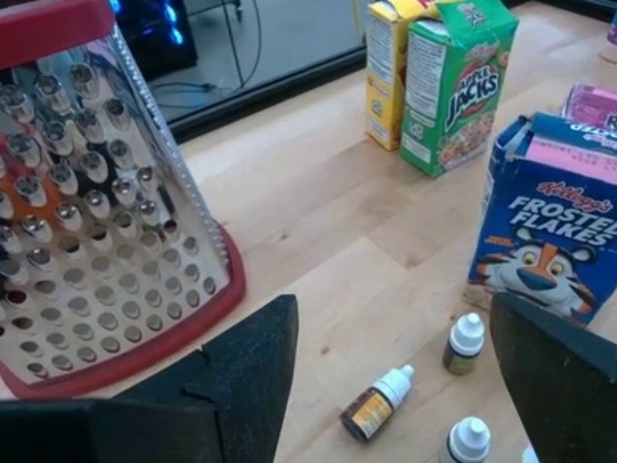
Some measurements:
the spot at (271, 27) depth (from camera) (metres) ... 2.825
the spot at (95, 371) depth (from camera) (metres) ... 0.259
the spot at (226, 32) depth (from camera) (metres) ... 2.852
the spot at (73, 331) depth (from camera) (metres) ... 0.243
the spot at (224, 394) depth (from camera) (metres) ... 0.063
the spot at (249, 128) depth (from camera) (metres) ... 0.438
